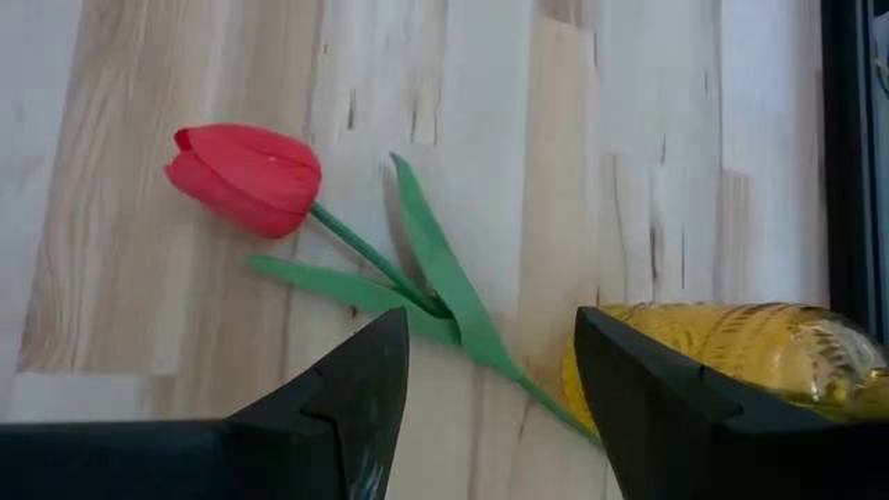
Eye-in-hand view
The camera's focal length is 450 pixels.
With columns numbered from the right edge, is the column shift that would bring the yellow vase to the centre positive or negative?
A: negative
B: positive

B

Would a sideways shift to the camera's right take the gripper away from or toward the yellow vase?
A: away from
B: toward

B

